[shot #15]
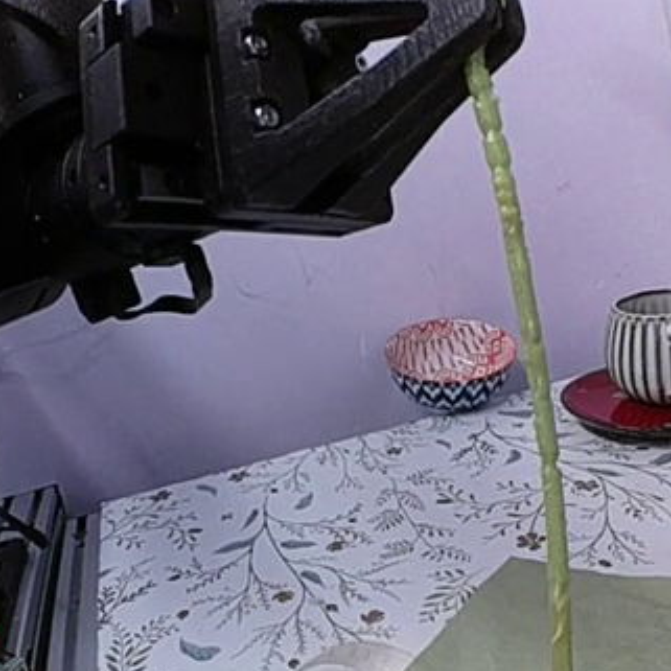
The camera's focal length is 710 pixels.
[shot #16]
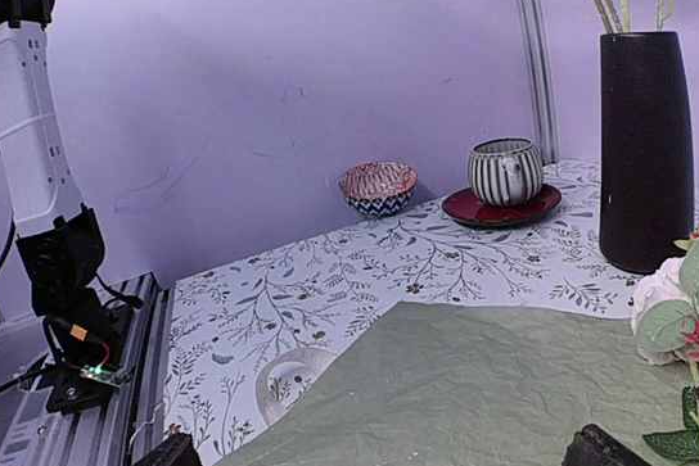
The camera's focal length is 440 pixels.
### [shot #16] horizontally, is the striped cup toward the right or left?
Right

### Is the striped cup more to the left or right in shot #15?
Right

